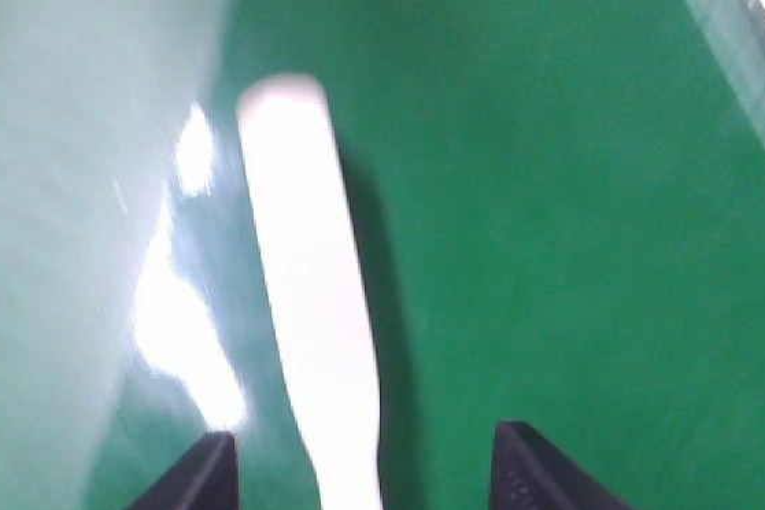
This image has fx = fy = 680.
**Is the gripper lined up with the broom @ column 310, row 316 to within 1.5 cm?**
Nope

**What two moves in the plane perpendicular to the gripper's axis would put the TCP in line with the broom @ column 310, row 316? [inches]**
Left: 0.7 in, down: 1.1 in

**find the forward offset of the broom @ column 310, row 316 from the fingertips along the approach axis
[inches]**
5.8 in

